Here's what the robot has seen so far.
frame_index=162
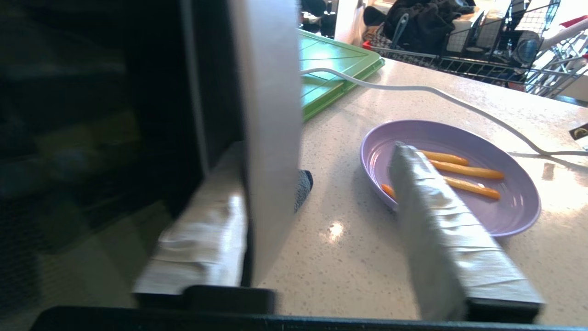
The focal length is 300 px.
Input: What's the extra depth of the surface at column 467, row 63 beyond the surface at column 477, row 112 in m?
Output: 0.506 m.
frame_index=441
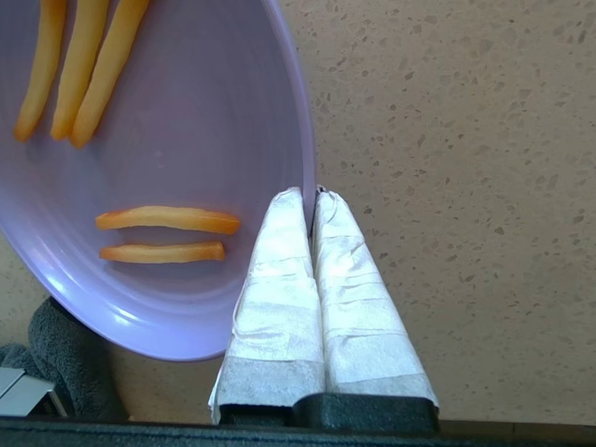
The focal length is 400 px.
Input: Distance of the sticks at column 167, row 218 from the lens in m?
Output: 0.190 m.
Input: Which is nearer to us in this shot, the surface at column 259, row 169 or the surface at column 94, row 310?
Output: The surface at column 259, row 169.
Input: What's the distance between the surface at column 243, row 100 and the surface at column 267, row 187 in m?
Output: 0.038 m.
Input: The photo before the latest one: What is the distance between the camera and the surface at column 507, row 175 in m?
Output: 0.359 m.
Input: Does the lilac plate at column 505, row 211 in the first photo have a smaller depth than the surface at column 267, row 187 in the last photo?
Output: No.
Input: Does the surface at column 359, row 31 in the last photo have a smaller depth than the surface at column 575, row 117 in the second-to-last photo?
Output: Yes.
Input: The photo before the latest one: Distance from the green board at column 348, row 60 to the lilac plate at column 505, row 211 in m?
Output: 0.382 m.
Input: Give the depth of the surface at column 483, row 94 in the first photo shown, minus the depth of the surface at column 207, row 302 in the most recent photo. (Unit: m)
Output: 0.370 m.
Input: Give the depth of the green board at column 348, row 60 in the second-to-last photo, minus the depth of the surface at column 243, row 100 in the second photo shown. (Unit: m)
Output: 0.411 m.
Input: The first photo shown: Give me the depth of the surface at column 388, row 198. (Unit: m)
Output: 0.299 m.
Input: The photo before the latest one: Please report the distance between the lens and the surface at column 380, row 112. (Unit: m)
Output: 0.482 m.
